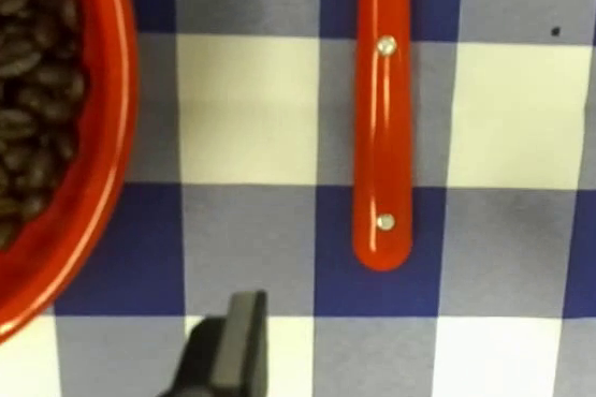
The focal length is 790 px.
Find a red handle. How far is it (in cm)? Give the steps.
Position in the image: (383, 125)
Edge pixels: (356, 120), (411, 121)
Size in the image = √((411 − 356)² + (121 − 120)²) = 55 px
Physical size ≈ 1.6 cm
Distance = focal length × physical size ÷ size in the image = 790 × 1.6 ÷ 55 = 23.0 cm
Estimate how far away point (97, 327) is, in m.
0.247
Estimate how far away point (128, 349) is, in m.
0.250
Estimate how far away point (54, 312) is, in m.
0.245
